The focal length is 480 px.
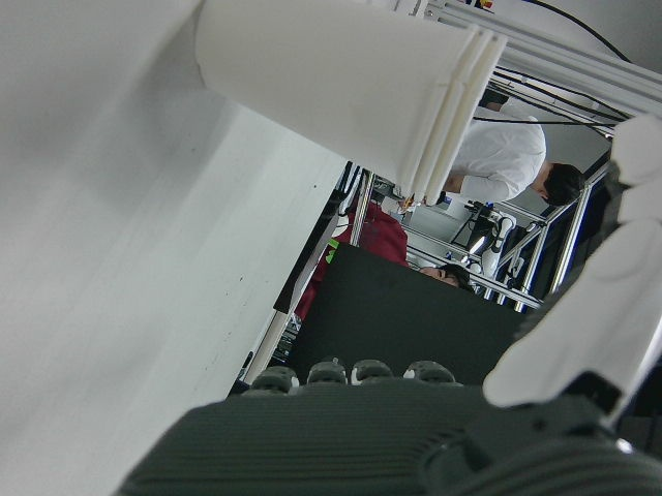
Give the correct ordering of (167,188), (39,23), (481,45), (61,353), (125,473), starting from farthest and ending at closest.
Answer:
1. (125,473)
2. (167,188)
3. (61,353)
4. (481,45)
5. (39,23)

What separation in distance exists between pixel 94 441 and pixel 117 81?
8.02 inches

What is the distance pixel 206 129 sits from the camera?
0.241 m

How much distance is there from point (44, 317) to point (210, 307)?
0.182 metres

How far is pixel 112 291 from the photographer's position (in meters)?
0.221

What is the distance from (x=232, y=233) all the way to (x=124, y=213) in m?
0.136

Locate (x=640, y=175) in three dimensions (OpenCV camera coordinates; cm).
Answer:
(7.0, -1.7, 10.9)

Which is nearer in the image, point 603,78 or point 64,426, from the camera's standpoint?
point 64,426

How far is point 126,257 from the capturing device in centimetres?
22.1

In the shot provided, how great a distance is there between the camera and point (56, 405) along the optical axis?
216 mm

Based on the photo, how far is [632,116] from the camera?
25.75 inches

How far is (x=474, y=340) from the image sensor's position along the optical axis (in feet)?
2.243

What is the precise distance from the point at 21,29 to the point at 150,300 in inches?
6.39

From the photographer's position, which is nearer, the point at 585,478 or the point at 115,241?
the point at 585,478

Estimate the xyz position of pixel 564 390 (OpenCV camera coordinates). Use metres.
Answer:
(0.045, 0.027, 0.093)

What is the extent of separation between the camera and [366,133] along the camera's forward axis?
188 millimetres

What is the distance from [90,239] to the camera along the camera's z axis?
0.621ft

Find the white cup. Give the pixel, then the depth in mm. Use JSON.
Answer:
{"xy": [340, 79], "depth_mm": 181}
